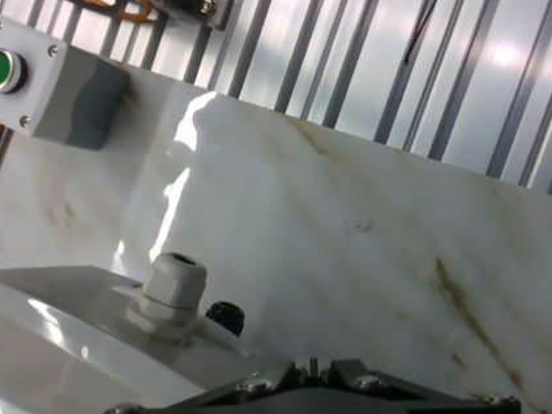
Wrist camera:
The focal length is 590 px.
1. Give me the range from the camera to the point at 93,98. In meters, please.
0.453 m
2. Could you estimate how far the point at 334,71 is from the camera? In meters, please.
0.425 m
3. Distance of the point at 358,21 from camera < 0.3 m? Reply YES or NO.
NO
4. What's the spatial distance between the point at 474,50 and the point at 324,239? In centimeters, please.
16.6 cm
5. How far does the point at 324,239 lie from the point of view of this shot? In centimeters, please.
41.8 cm
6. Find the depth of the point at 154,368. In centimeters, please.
23.4 cm
